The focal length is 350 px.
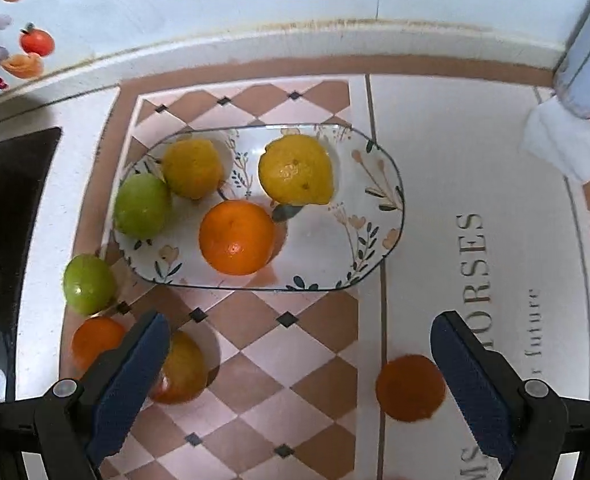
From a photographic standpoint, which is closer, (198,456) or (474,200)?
(198,456)

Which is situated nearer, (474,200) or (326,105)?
(474,200)

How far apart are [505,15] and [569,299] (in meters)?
0.331

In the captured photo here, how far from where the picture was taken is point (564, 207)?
30.1 centimetres

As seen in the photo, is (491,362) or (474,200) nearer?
(491,362)

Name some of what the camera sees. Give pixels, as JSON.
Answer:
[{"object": "glass plate", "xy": [359, 241]}]

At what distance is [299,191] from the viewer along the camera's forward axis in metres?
0.285

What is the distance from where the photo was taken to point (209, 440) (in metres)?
0.280

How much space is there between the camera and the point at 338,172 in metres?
0.332

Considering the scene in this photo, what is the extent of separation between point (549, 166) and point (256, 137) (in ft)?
1.076

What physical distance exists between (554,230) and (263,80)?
372mm

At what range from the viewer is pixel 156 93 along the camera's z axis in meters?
0.406

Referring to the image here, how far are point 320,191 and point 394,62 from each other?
21.6cm

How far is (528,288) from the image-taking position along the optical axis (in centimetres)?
28.5

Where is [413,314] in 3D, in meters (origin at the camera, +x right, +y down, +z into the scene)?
(0.104, 0.067, 0.295)

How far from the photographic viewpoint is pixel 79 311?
29.6 cm

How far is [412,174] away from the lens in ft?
1.093

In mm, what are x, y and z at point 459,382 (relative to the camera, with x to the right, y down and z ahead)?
(48, 42, 90)
